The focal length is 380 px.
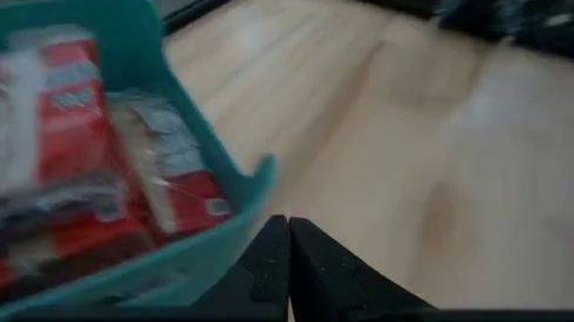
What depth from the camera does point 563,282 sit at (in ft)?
1.03

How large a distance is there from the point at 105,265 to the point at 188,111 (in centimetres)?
14.2

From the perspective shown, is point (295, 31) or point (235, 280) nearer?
point (235, 280)

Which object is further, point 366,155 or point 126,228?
point 366,155

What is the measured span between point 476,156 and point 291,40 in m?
0.30

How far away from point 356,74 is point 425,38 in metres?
0.18

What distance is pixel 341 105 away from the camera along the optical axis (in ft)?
1.50

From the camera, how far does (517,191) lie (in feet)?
1.26

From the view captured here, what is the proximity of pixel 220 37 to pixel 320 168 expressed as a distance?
0.938 ft

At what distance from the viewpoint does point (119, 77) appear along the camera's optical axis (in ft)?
1.15

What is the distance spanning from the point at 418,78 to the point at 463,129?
0.11 m

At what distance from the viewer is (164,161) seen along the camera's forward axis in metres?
0.27

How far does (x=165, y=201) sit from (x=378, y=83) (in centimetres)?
34.5

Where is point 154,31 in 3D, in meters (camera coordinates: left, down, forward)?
(0.115, -0.112, 0.324)

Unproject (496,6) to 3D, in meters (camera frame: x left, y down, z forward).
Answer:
(-0.322, -0.239, 0.619)

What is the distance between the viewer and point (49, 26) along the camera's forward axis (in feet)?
1.00

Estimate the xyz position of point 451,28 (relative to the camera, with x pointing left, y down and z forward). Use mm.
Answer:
(-268, -217, 652)

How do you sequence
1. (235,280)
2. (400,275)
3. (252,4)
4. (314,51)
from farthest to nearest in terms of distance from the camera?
(252,4) → (314,51) → (400,275) → (235,280)

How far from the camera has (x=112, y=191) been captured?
7.86 inches

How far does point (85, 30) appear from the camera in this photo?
0.32m

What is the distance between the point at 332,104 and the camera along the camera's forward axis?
457 mm

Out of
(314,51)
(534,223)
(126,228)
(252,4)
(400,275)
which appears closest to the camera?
(126,228)

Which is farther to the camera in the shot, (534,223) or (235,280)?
(534,223)
